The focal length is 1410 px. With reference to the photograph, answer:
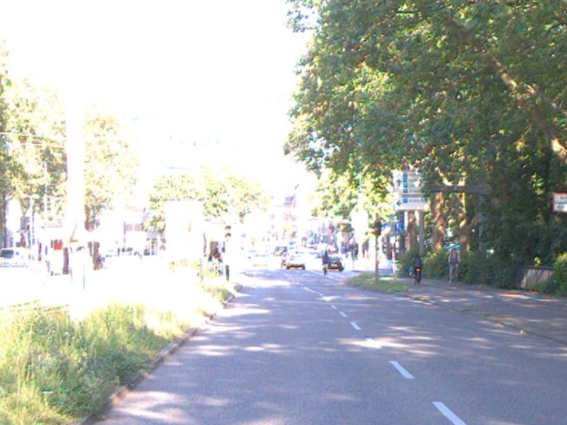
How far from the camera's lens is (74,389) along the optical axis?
12.9 meters

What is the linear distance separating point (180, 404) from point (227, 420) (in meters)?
1.40

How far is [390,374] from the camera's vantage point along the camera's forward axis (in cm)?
1803

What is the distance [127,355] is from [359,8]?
58.3 ft

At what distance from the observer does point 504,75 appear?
43316 millimetres

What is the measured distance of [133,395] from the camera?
49.9 ft

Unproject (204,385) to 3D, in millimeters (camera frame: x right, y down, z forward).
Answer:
(-933, 1939, 16505)

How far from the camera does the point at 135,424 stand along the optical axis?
1262 centimetres

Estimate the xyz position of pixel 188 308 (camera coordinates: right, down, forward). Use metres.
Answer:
(-2.14, 2.07, 31.55)

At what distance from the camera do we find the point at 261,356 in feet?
69.3

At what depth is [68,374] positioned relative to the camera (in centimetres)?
1309

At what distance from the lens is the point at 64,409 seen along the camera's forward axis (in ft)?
40.5

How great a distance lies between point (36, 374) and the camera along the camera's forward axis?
11.6 m

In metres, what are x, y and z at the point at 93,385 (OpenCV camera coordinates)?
(-1.76, 1.53, 13.06)
